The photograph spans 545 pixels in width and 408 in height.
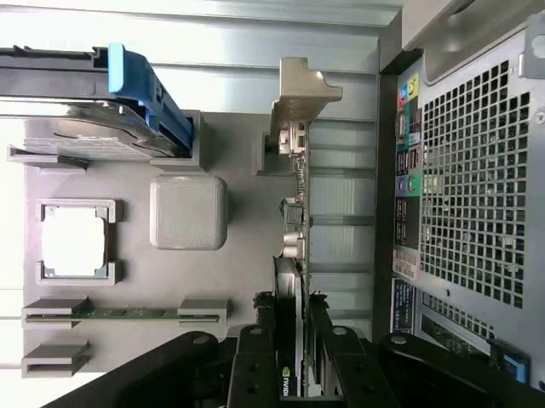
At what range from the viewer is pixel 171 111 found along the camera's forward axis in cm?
16.9

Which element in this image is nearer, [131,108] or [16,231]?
[131,108]

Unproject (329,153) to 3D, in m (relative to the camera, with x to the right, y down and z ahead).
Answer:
(0.048, -0.045, 0.277)

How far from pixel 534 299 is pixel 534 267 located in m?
0.013

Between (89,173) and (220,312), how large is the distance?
0.492 feet

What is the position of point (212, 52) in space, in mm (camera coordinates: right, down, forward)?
(-48, -127, 272)

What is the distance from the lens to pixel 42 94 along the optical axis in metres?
0.114

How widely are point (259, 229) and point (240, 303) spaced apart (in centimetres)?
6.2

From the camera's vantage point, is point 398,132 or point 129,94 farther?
point 398,132

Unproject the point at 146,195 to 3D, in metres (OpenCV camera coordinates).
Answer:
(-0.100, -0.010, 0.267)

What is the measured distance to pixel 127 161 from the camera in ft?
0.865

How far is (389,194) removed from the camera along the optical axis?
0.265 m

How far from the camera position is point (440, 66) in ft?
0.702

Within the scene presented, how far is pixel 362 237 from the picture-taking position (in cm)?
27.9

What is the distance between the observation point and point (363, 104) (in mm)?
277

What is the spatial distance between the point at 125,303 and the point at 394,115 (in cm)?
26.2

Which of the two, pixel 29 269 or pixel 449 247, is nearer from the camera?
pixel 449 247

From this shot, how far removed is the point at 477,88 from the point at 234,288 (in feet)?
0.699

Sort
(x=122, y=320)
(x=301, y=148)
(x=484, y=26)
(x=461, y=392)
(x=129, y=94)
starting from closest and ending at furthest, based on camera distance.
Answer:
1. (x=461, y=392)
2. (x=129, y=94)
3. (x=301, y=148)
4. (x=484, y=26)
5. (x=122, y=320)

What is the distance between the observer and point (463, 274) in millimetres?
182

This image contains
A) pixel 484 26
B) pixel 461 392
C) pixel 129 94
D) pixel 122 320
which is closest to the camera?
pixel 461 392

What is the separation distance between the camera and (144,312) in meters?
0.262

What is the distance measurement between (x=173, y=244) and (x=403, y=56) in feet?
0.680
